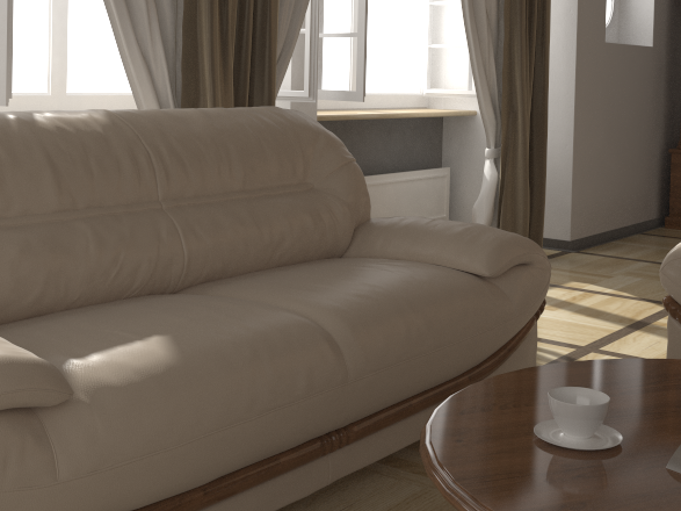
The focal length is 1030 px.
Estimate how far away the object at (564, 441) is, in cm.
177.6
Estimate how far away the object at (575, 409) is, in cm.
178.0
